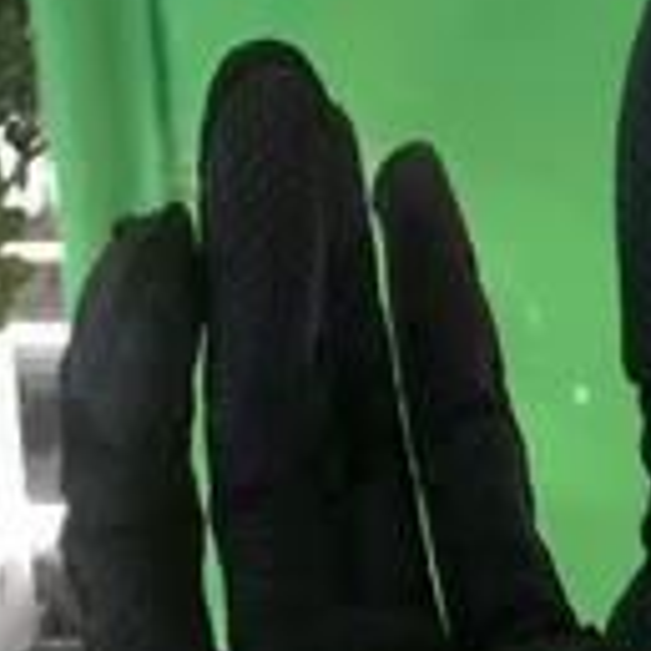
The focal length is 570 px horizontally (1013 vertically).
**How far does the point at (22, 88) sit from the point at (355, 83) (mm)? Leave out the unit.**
2170

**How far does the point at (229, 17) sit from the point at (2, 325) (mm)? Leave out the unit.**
2315

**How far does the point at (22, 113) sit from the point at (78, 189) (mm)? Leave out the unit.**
1851

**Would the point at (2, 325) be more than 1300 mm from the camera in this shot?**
yes

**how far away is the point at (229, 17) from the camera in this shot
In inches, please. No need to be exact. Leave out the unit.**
45

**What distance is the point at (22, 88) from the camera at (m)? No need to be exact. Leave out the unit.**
2.70

